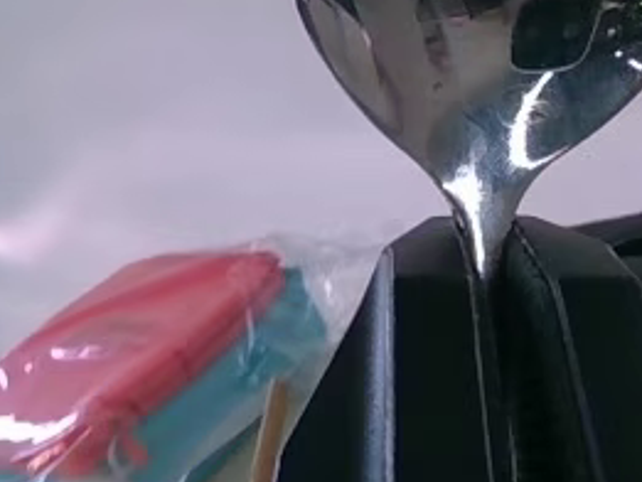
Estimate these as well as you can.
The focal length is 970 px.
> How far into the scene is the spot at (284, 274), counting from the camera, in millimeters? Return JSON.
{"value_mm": 694}
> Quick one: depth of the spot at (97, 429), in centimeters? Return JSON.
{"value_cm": 56.4}
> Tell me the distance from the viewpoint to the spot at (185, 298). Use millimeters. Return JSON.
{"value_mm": 662}
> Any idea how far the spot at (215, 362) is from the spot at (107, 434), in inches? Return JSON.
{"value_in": 3.6}
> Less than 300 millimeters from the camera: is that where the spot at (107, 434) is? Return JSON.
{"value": false}
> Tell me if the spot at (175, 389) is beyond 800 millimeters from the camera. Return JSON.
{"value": false}
